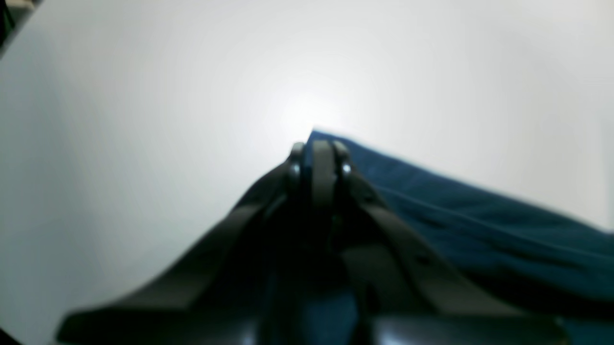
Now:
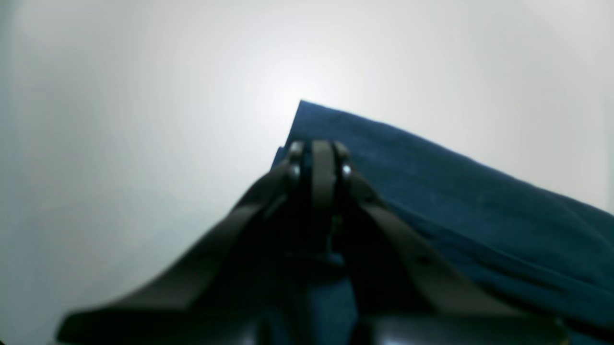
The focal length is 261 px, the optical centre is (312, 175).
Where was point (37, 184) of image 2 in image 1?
[102, 206]
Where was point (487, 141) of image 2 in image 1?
[491, 160]
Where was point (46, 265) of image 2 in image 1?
[110, 275]
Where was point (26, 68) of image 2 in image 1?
[92, 109]
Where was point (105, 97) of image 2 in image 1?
[157, 132]
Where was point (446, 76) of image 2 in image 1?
[450, 102]
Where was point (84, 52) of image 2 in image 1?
[139, 95]
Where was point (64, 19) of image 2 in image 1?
[123, 68]
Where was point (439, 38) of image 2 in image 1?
[443, 68]
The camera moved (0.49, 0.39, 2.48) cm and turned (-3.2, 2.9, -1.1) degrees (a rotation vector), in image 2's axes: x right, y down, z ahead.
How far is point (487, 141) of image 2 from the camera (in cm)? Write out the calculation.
In image 1: (491, 160)
Lens distortion: small
Without the rotation = (491, 160) rotated by (3.2, -2.9, 1.1) degrees = (473, 149)
Disparity in x = 473 − 487 = -14 px
Pixels from centre = 473 − 312 = 161 px
Depth = (focal length × move right − pixels from centre × move ahead) ÷ disparity = (261 × 0.49 − 161 × 2.48) ÷ (-14) = (127.89 − 399.28) ÷ (-14) = -271.39 ÷ (-14) = 19.4 cm
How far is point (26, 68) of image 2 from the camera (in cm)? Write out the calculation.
In image 1: (92, 109)
Lens distortion: too large to triangulate
Depth ≈ 16.3 cm
